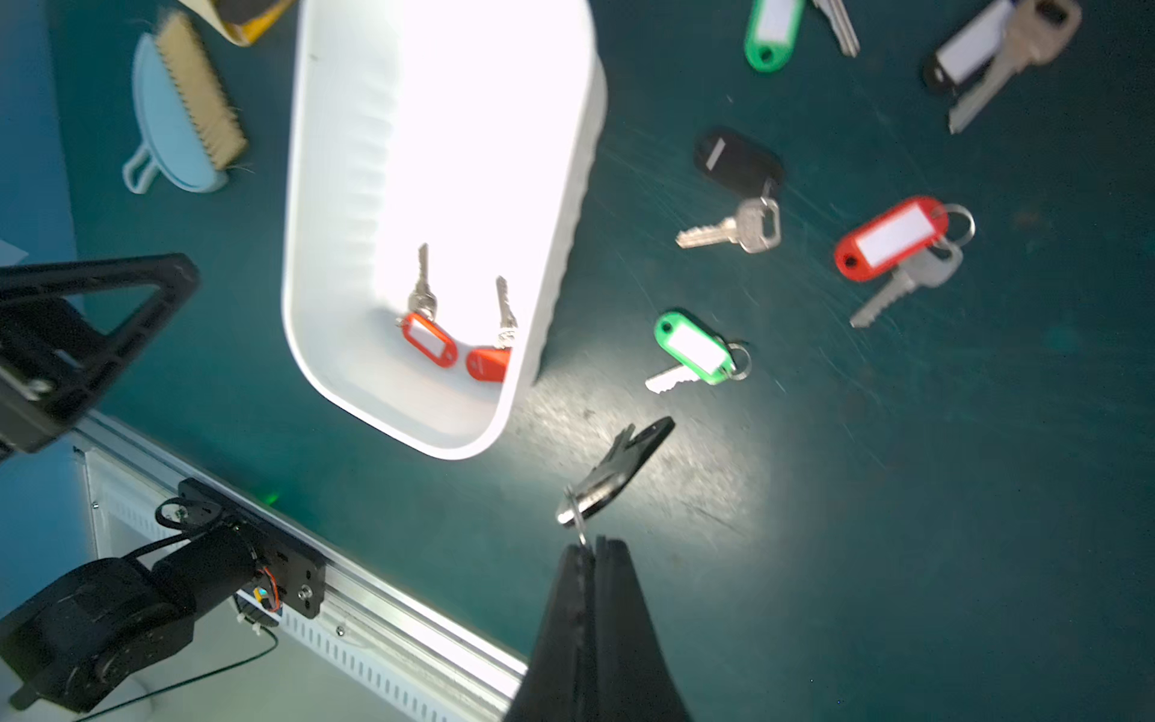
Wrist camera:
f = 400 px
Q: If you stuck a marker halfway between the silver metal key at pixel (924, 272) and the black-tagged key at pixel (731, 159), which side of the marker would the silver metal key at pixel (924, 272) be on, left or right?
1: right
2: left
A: 1
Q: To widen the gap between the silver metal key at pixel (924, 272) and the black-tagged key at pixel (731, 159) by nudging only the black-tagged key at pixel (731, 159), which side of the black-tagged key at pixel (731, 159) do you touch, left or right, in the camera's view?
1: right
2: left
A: 1
